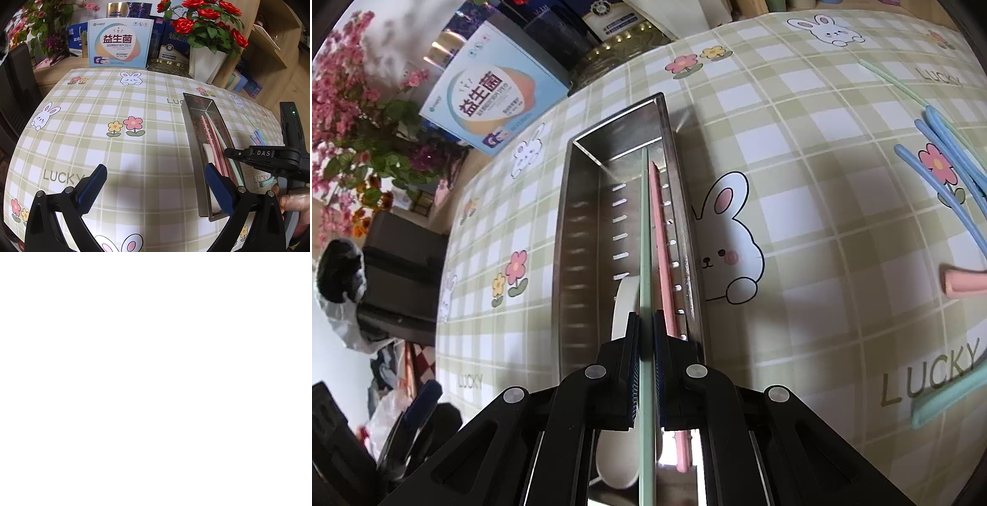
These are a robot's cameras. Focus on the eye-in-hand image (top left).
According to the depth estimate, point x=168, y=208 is 0.158 m from the camera.
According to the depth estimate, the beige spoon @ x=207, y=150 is 0.240 m from the camera.
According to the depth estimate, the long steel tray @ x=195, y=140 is 0.213 m from the camera.
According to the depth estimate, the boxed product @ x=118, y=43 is 0.401 m from the camera.
